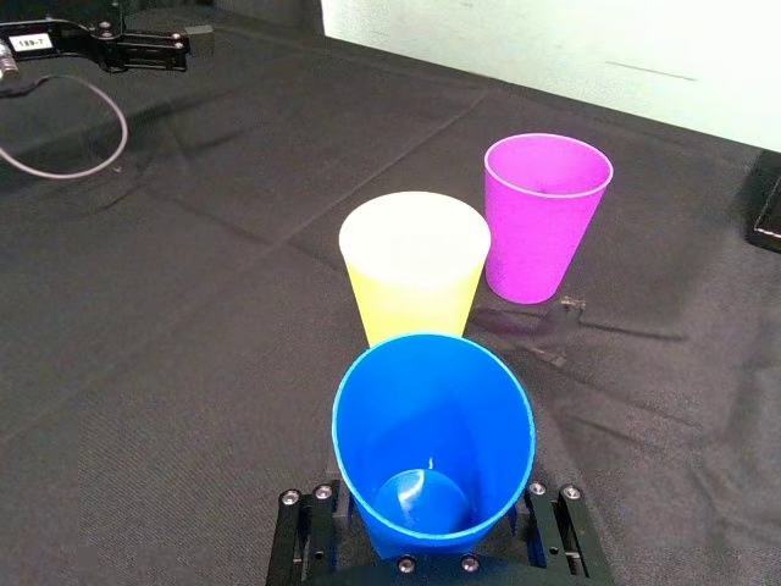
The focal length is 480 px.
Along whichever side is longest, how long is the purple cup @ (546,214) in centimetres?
9.3 centimeters
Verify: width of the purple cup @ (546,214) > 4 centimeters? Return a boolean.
True
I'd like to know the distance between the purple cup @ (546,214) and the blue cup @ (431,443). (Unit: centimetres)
12.2 centimeters
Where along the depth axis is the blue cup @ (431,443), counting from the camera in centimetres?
18.7 centimeters
